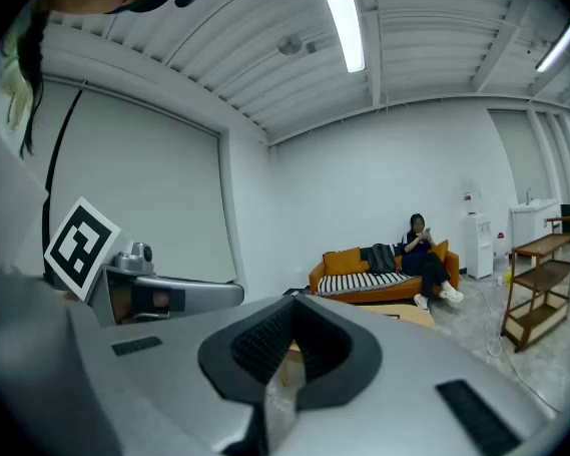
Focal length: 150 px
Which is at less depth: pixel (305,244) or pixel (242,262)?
Pixel (242,262)

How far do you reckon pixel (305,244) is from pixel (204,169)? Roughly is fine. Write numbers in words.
One hundred eighty-one centimetres

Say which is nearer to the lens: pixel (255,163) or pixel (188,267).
Pixel (188,267)

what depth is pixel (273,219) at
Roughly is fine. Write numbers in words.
Two hundred forty-two centimetres

